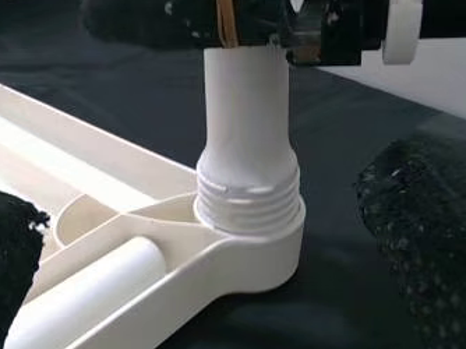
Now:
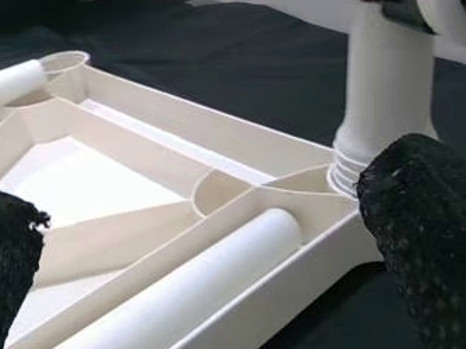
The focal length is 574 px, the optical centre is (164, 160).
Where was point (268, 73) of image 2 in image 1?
[172, 85]
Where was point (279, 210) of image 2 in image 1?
[143, 239]
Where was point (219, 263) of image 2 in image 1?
[78, 294]
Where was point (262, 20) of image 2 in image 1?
hidden
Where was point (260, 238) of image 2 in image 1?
[124, 267]
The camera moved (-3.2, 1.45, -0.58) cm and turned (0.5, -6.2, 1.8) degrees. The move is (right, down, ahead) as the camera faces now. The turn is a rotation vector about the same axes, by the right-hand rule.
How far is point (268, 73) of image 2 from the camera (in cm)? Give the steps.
In image 1: (172, 85)
Lens distortion: small
Corrected for the turn = (172, 85) rotated by (-0.5, 6.2, -1.8) degrees = (232, 88)
Parallax in x = 232 - 268 = -36 px
Pixels from centre = 232 - 164 = 68 px
Depth = (focal length * move right - pixels from centre * move ahead) / parallax = (574 * (-3.2) - 68 * (-0.58)) / (-36) = (-1836.8 - (-39.44)) / (-36) = -1797.36 / (-36) = 49.9 cm
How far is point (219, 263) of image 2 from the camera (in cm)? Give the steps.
In image 1: (78, 294)
Lens distortion: small
Corrected for the turn = (78, 294) rotated by (-0.5, 6.2, -1.8) degrees = (145, 300)
Parallax in x = 145 - 219 = -74 px
Pixels from centre = 145 - 164 = -19 px
Depth = (focal length * move right - pixels from centre * move ahead) / parallax = (574 * (-3.2) - (-19) * (-0.58)) / (-74) = (-1836.8 - 11.02) / (-74) = -1847.82 / (-74) = 25.0 cm
